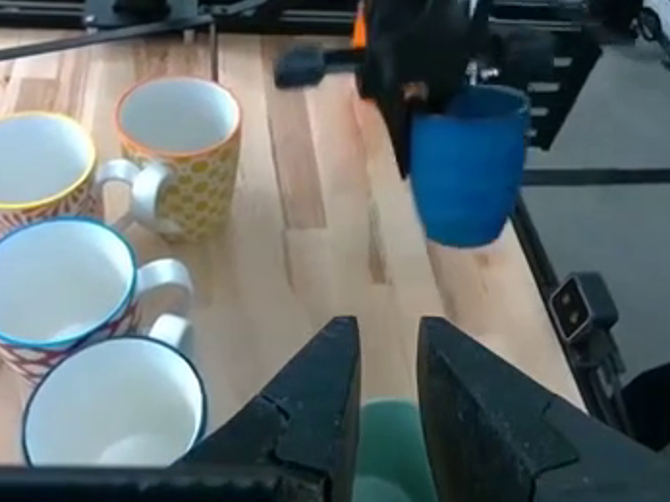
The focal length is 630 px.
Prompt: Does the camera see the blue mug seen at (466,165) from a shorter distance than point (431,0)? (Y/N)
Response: N.

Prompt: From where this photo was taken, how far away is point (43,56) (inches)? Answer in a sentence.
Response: Point (43,56) appears at a camera distance of 26.8 inches.

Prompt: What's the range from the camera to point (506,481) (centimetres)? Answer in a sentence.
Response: The camera is separated from point (506,481) by 6.7 centimetres.

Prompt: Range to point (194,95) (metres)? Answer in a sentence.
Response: From the lens, point (194,95) is about 0.444 metres away.

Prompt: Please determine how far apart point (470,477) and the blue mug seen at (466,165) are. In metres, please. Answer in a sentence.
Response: In the real scene, point (470,477) and the blue mug seen at (466,165) are separated by 0.360 metres, point to point.

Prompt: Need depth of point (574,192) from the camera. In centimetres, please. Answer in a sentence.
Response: Point (574,192) is at a depth of 197.1 centimetres.

